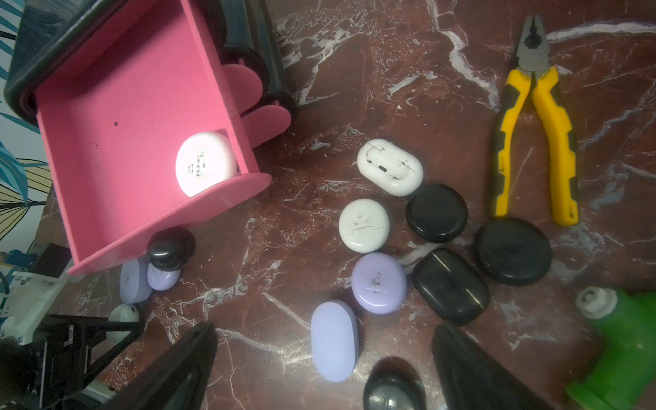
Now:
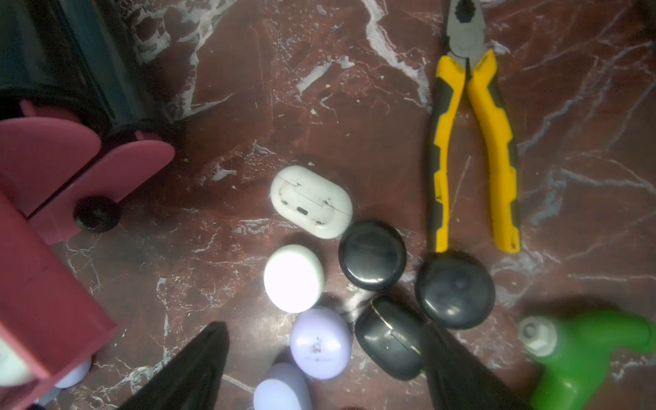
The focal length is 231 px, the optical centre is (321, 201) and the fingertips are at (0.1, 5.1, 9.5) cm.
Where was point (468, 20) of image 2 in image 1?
[535, 47]
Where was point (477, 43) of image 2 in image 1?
[542, 62]
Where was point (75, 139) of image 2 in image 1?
[254, 86]
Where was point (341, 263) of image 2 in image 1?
[407, 216]
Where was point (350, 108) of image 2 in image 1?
[429, 106]
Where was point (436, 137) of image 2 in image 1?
[502, 125]
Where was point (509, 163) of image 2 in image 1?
[569, 147]
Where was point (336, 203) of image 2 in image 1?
[411, 165]
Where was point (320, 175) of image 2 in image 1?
[400, 148]
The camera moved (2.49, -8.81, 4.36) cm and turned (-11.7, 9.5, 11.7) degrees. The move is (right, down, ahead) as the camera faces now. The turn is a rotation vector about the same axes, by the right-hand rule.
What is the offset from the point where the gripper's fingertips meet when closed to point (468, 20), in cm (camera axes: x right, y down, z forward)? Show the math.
Same point in image 1: (535, 47)
Lens distortion: small
Without the rotation = (535, 47) rotated by (11.7, -9.5, -11.7) degrees = (464, -47)
Parallax in y = -47 - 20 = -67 px
Pixels from centre = -47 - 201 = -248 px
Depth = (focal length × move down - pixels from centre × move ahead) / parallax = (231 × (-8.81) - (-248) × 4.36) / (-67) = (-2035.11 - (-1081.28)) / (-67) = -953.83 / (-67) = 14.2 cm
Right of the camera ≈ 9.1 cm
Down from the camera ≈ -10.4 cm
Offset = (right, down, depth) - fingertips = (9.1, -10.4, 14.2) - (0.1, 5.1, 9.5) = (9.0, -15.5, 4.7) cm
Would the fingertips close on that exact spot? no
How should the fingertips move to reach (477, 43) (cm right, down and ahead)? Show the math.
Same point in image 1: (542, 62)
Lens distortion: small
Without the rotation = (542, 62) rotated by (11.7, -9.5, -11.7) degrees = (471, -29)
Parallax in y = -29 - 43 = -72 px
Pixels from centre = -29 - 201 = -230 px
Depth = (focal length × move down - pixels from centre × move ahead) / parallax = (231 × (-8.81) - (-230) × 4.36) / (-72) = (-2035.11 - (-1002.8)) / (-72) = -1032.31 / (-72) = 14.3 cm
Right of the camera ≈ 9.7 cm
Down from the camera ≈ -9.1 cm
Offset = (right, down, depth) - fingertips = (9.7, -9.1, 14.3) - (0.1, 5.1, 9.5) = (9.6, -14.2, 4.8) cm
Would the fingertips close on that exact spot? no
